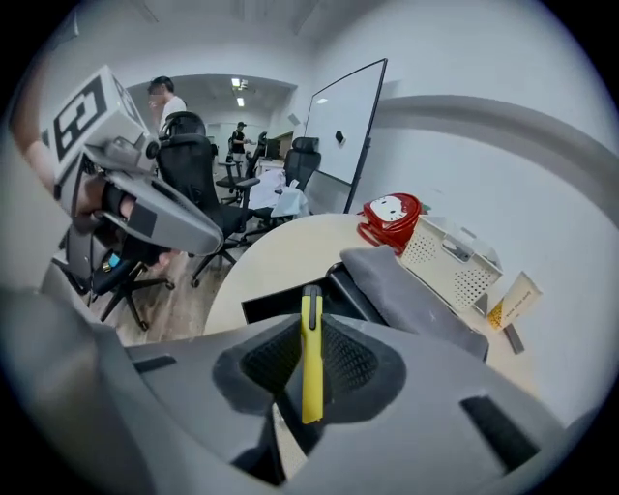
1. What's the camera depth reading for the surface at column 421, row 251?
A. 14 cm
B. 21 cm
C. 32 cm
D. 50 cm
C. 32 cm
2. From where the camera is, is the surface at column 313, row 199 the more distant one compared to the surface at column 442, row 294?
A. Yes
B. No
A. Yes
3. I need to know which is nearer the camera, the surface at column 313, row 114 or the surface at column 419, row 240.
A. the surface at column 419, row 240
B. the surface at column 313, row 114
A. the surface at column 419, row 240
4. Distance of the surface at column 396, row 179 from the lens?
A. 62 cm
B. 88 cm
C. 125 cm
B. 88 cm
